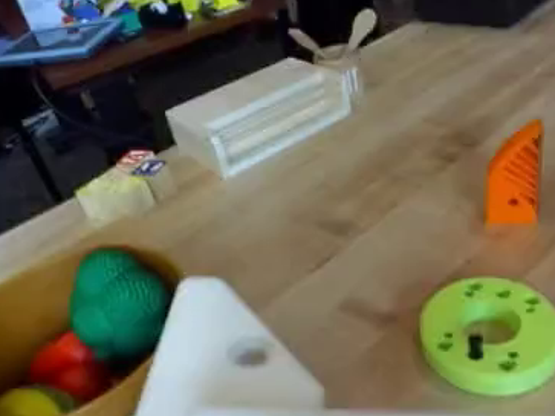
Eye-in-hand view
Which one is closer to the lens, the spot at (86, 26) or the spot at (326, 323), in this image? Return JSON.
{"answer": "spot at (326, 323)"}
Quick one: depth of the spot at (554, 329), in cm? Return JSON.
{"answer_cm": 33.9}
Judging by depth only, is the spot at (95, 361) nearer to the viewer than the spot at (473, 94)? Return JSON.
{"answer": true}
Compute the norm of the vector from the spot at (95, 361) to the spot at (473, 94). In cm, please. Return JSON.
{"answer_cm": 52.6}
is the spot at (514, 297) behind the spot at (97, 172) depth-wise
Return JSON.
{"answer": false}
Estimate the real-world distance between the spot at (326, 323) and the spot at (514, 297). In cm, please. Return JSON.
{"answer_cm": 13.5}
